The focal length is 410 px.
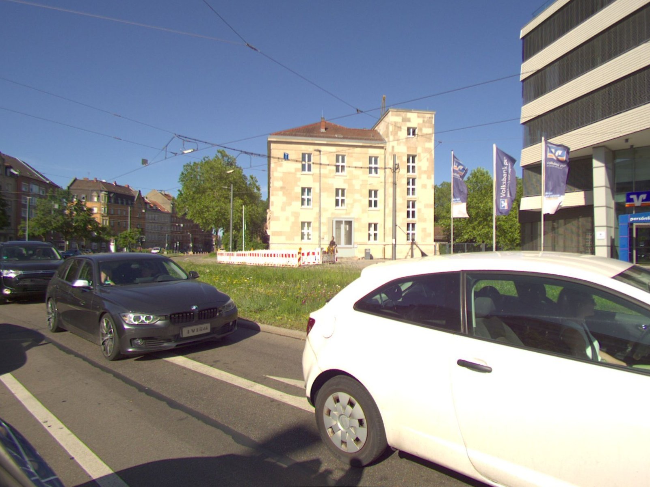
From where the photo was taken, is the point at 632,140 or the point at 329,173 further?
the point at 329,173

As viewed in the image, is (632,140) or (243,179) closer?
(632,140)

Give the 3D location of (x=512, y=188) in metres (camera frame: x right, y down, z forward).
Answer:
(10.63, -3.00, 22.66)

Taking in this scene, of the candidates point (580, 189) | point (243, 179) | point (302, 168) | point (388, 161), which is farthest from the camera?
point (243, 179)

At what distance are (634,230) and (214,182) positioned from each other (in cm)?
5641

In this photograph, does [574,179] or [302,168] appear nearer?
[574,179]

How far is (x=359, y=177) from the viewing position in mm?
43098

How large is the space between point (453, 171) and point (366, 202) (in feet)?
62.4

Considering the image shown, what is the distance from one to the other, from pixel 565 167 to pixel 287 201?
26.7 metres

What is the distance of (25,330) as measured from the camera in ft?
25.3

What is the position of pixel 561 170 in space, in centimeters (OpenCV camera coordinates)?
(1260, -380, 2117)

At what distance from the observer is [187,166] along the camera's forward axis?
68.3 metres

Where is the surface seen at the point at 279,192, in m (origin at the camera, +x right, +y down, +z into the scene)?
(-4.66, -5.16, 41.84)

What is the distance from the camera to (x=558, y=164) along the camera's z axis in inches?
834

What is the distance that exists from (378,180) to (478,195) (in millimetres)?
28979

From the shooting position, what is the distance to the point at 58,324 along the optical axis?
23.9 feet

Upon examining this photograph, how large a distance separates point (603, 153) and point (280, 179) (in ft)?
91.7

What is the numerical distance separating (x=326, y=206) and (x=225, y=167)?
33.7 meters

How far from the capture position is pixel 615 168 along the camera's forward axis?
94.7ft

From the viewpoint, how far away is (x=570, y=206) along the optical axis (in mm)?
31507

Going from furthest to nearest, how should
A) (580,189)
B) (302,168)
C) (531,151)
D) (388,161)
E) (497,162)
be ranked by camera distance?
1. (302,168)
2. (388,161)
3. (531,151)
4. (580,189)
5. (497,162)

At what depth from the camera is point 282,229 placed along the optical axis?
41818 mm

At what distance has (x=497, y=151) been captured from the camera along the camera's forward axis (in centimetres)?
2276
